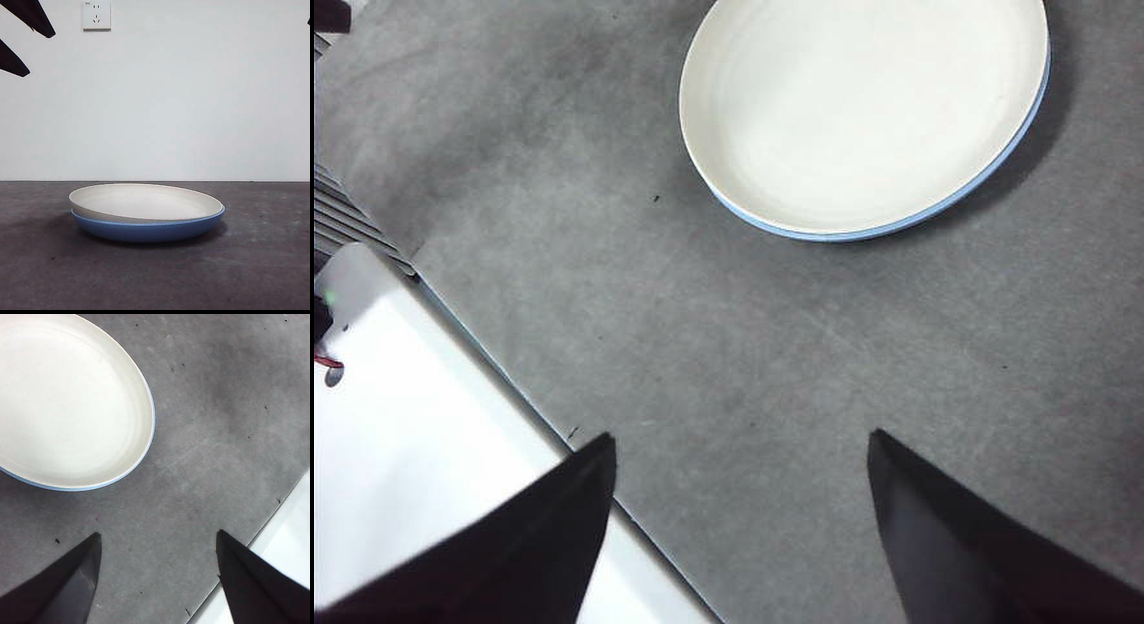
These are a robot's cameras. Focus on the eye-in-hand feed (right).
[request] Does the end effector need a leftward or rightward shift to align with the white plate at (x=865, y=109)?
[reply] Hmm, right.
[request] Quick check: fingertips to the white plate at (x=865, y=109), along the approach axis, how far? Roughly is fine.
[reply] Roughly 0.26 m ahead of the tips.
